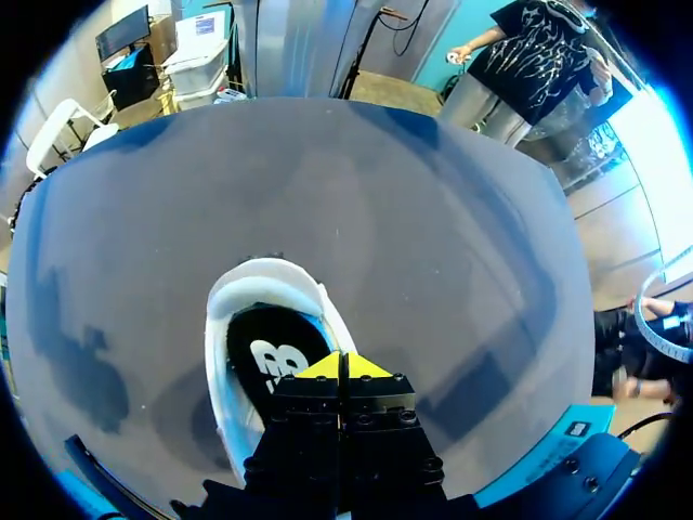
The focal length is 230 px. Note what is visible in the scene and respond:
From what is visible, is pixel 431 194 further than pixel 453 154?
No

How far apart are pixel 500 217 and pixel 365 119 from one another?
0.26 meters

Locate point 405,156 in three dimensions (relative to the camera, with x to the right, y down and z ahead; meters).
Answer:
(0.083, -0.148, 0.281)

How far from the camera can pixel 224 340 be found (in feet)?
0.32

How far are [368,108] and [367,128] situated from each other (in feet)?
0.17

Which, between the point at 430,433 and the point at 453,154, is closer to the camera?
the point at 430,433

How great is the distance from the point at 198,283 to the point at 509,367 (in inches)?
15.30

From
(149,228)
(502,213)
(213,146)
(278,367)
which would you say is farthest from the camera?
(502,213)

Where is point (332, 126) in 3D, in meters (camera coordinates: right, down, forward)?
(-0.016, -0.187, 0.268)

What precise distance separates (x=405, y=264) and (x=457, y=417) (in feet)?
0.64

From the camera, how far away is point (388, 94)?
1505 millimetres

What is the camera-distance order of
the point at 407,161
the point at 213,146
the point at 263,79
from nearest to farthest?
the point at 213,146 < the point at 407,161 < the point at 263,79

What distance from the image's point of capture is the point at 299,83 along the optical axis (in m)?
0.47

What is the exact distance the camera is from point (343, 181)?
0.805 feet

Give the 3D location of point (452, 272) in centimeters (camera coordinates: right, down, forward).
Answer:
(12.5, 0.9, 24.6)

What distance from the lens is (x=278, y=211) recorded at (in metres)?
0.22

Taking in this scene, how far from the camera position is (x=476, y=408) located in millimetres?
207

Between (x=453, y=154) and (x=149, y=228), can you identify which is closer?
(x=149, y=228)

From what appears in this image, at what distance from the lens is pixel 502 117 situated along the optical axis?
2.078ft

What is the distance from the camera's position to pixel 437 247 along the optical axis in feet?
0.82

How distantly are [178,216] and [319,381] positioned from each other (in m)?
0.22

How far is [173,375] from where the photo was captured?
0.499ft

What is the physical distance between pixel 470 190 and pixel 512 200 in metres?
0.12
